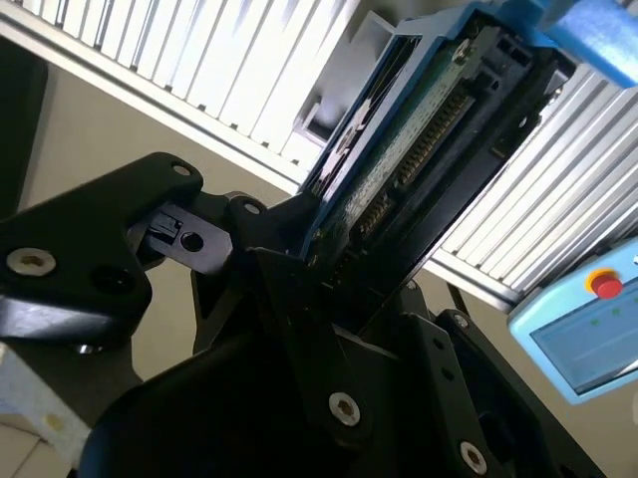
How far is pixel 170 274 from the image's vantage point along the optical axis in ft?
5.299

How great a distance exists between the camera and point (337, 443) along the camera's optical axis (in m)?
0.061

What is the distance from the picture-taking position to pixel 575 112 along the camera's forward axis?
1.394 feet

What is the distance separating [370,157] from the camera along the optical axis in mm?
122

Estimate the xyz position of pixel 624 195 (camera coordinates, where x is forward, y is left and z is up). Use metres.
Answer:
(0.469, -0.369, 0.049)

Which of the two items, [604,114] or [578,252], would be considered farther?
[578,252]

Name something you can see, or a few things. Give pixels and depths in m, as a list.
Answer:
- disk (419, 130): 0.102 m
- red button (606, 286): 0.463 m

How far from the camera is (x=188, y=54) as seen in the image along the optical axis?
1.359 feet

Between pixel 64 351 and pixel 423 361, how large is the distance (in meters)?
0.072

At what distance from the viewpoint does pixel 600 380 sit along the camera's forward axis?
0.572 metres

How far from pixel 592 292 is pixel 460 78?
513mm

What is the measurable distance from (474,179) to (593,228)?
1.632ft

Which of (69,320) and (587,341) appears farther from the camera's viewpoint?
(587,341)

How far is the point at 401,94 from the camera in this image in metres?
0.116

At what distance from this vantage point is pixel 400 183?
0.105 meters

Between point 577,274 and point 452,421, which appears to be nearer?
point 452,421

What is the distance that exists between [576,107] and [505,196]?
11.8 centimetres

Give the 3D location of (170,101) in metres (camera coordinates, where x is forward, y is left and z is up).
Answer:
(0.438, 0.163, 0.151)
